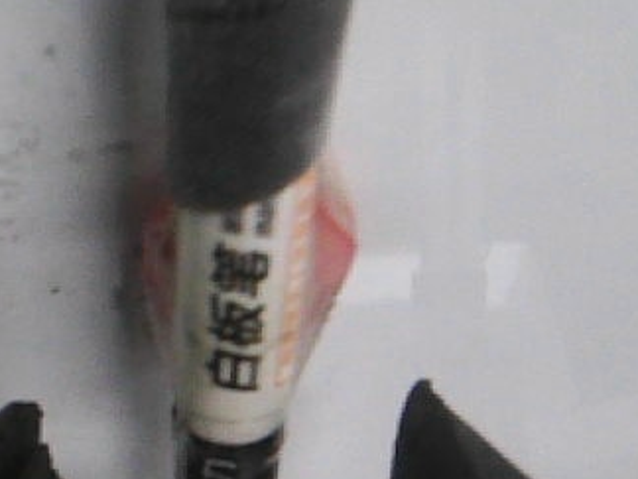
1. From the viewpoint of this shot, is the spot at <363, 367> under 3 in away?
No.
2. Compute the depth of the spot at <79, 229> in camera coordinates.
5.2 in.
3. Which is farther away in this picture, the spot at <81, 308> or the pen?
The spot at <81, 308>.
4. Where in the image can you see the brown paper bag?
Not in this picture.
